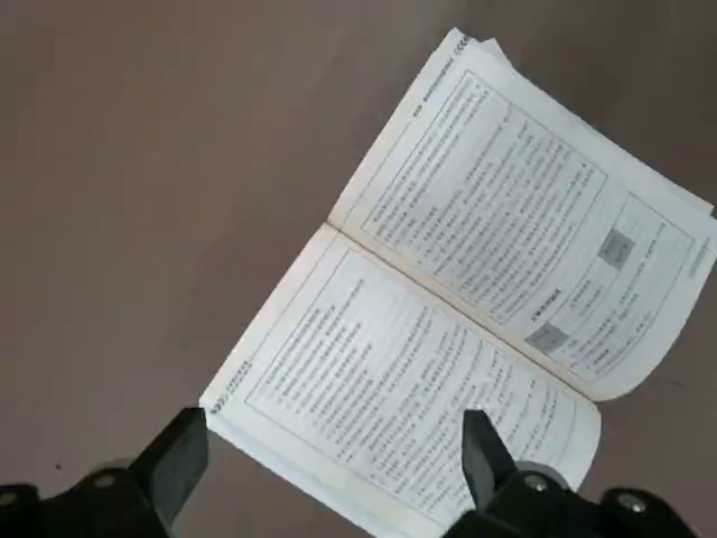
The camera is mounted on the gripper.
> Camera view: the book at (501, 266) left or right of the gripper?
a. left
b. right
b
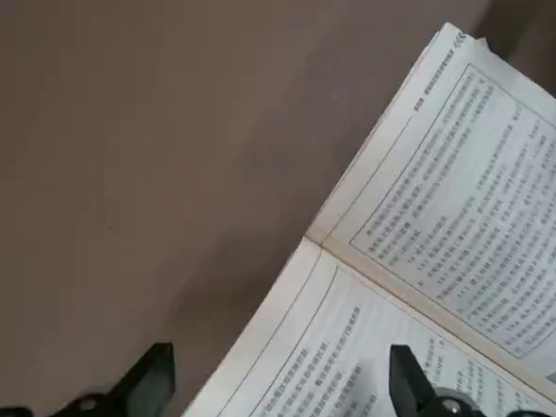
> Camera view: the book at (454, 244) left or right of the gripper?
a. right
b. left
a
